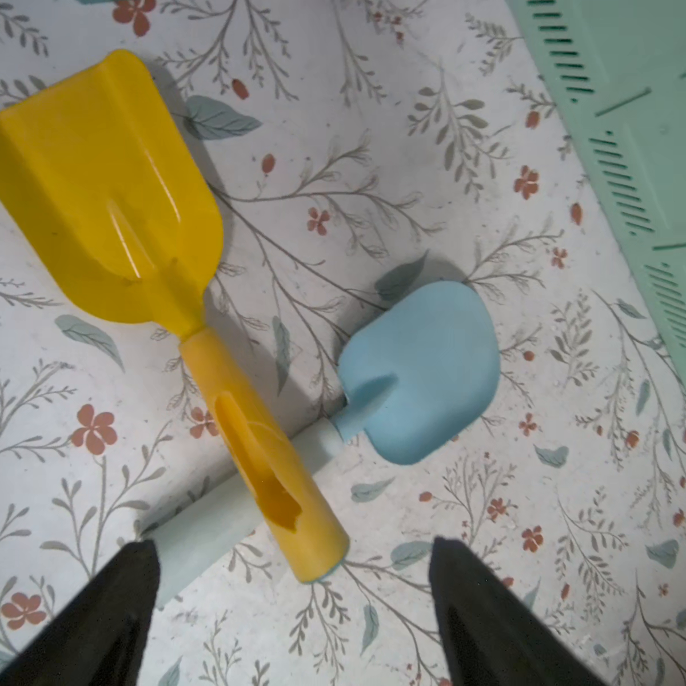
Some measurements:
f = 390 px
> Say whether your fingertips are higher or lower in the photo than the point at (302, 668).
higher
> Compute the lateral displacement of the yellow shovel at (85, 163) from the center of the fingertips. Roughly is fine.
left by 78 mm
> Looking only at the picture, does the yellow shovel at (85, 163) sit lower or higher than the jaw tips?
higher
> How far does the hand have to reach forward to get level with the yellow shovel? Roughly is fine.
98 mm
